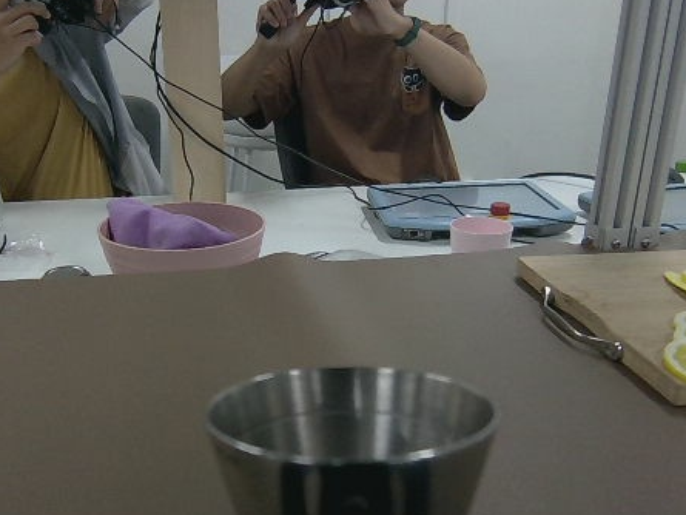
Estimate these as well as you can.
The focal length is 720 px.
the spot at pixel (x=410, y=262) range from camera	70 centimetres.
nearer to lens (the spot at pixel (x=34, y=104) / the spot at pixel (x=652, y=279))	The spot at pixel (x=652, y=279).
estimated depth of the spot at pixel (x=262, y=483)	15 centimetres.
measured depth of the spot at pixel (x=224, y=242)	80 centimetres.
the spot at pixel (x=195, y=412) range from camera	44 centimetres.
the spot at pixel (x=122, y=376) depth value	48 centimetres.
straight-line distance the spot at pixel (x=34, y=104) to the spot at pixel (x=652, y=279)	126 centimetres.
